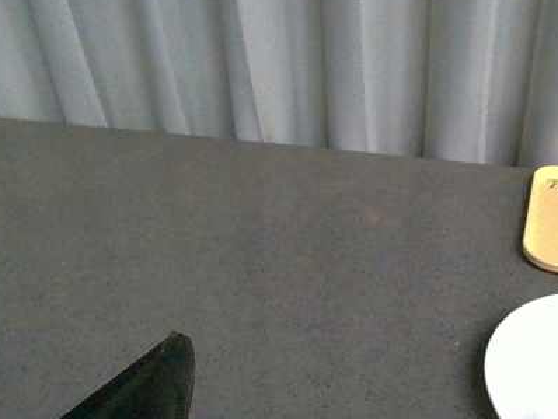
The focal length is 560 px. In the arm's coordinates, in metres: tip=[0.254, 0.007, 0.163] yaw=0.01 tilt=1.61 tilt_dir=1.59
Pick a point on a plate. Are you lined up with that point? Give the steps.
Plate: at (547, 383)
Spot straight below the gripper: below the picture
Error right in the picture: about 0.129 m
Error up in the picture: about 0.230 m
Picture right, in the arm's axes = (cos(yaw), sin(yaw)) = (cos(0.01), sin(0.01)) = (1.000, 0.010)
Picture up, in the arm's axes = (-sin(yaw), cos(yaw)) = (-0.010, 1.000)
Move = error right * picture right + error up * picture up = 0.129 * (1.000, 0.010) + 0.230 * (-0.010, 1.000) = (0.127, 0.231) m
New position = tip + move = (0.254, 0.007) + (0.127, 0.231) = (0.381, 0.238) m
Distance to move = sqrt(0.127^2 + 0.231^2) = 0.264 m
Lined up (within 0.02 m)? 0.264 >= 0.02, so no
